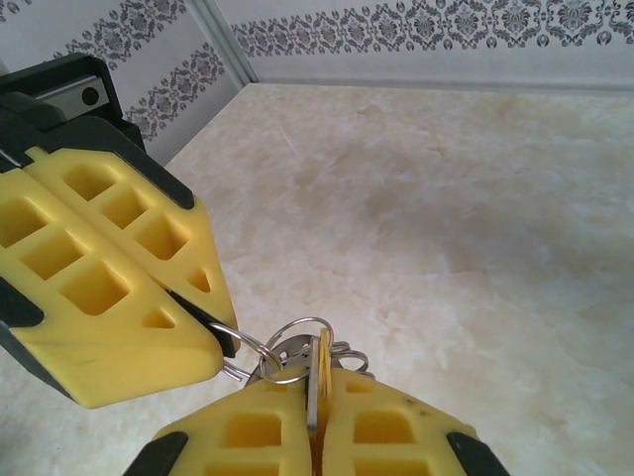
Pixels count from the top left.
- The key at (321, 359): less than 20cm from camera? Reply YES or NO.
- YES
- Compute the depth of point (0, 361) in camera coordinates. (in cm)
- 57.3cm
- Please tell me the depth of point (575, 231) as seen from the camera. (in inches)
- 13.3in
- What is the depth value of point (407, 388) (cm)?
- 31.5cm
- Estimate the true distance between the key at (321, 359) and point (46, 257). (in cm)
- 6.3cm
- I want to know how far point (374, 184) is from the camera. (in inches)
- 18.8in
